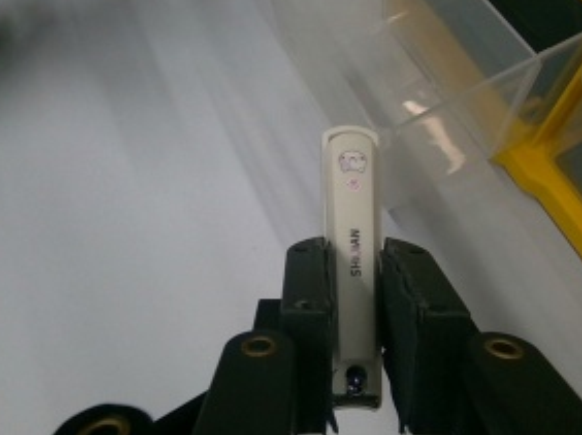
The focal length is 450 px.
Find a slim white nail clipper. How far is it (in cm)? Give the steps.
Pixel: (349, 143)
Edges: (349, 126), (358, 404)
Size in the image = √((358 - 349)² + (404 - 126)²) = 278 px
True size ≈ 5.7 cm
Depth = focal length × true size / size in the image = 450 × 5.7 / 278 = 9.2 cm
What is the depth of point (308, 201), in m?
0.268
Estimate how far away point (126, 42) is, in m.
0.326
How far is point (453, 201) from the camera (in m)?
0.259
